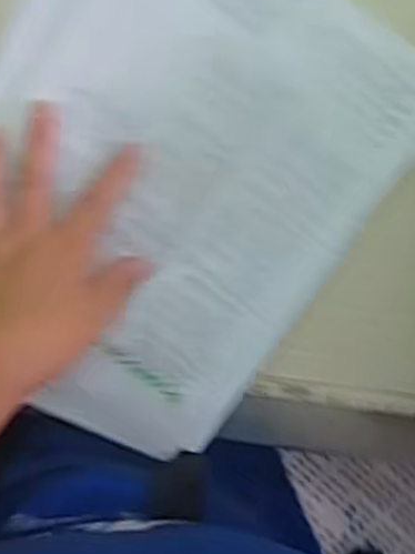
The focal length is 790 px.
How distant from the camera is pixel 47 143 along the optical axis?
0.47 m

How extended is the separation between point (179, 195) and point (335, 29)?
137 millimetres

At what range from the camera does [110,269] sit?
1.559ft

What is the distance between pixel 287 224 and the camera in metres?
0.49

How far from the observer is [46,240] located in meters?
0.46

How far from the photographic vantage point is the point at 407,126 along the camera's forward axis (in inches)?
18.45

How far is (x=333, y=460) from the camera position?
5.011 ft

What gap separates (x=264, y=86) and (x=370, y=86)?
0.203 feet

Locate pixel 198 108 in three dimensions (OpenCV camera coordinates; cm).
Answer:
(-0.6, -10.2, 47.3)

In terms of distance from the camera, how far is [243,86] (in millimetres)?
468

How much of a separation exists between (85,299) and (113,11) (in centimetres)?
17.1

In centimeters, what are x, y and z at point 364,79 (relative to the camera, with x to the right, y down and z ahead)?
(9.3, -11.7, 46.2)

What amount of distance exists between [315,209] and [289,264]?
0.124 ft

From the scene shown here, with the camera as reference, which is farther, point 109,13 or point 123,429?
point 123,429

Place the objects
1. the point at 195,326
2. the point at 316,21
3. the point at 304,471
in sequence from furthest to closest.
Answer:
the point at 304,471 → the point at 195,326 → the point at 316,21

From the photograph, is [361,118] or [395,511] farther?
[395,511]

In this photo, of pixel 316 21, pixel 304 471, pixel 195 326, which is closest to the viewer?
pixel 316 21

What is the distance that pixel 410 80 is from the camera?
46.0 centimetres

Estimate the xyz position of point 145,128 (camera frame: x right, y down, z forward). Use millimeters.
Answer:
(-37, -90, 476)

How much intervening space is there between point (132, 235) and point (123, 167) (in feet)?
0.15

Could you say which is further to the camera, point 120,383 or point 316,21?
point 120,383

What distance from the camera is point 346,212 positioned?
1.588 feet

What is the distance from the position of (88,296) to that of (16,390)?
0.07 m
